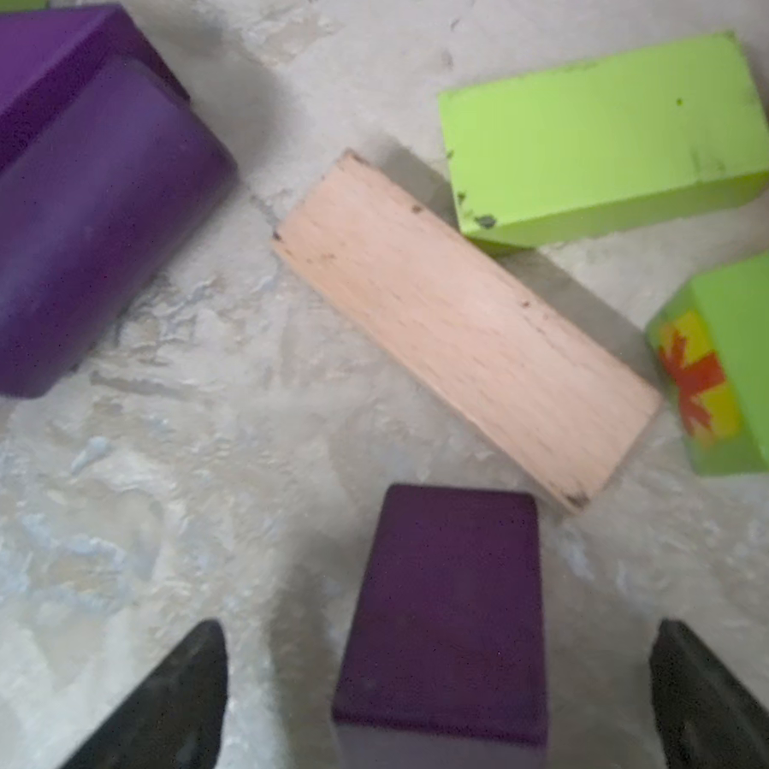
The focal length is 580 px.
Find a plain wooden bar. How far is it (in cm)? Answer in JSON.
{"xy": [464, 325], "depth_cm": 10.5}
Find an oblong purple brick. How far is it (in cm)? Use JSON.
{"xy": [441, 681], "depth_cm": 8.1}
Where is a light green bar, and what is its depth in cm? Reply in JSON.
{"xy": [600, 139], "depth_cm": 11.0}
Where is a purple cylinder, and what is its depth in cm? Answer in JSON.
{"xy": [56, 228], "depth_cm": 10.3}
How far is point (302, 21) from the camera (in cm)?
14.1
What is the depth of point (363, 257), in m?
0.109
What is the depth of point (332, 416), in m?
0.118
